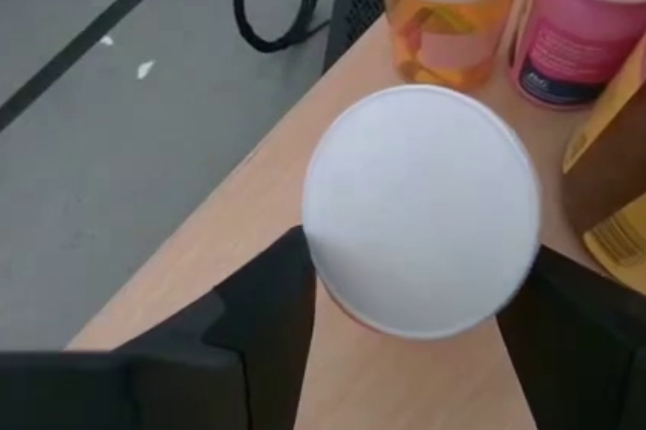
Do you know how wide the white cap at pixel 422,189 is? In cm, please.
4.2

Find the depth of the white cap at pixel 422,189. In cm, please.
8.9

